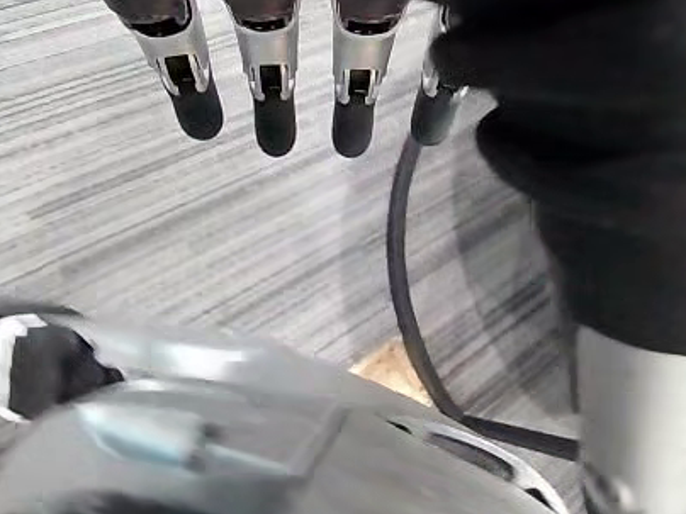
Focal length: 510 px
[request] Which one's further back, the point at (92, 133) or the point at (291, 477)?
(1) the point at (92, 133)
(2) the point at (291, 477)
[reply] 1
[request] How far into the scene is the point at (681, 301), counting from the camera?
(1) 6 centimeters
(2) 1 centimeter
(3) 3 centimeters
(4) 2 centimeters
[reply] 1
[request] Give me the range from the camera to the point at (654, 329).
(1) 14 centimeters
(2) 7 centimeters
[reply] 2
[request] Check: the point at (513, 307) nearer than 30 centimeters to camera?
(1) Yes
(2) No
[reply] 2
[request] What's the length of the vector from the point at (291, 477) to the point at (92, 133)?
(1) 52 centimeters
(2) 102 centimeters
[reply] 1
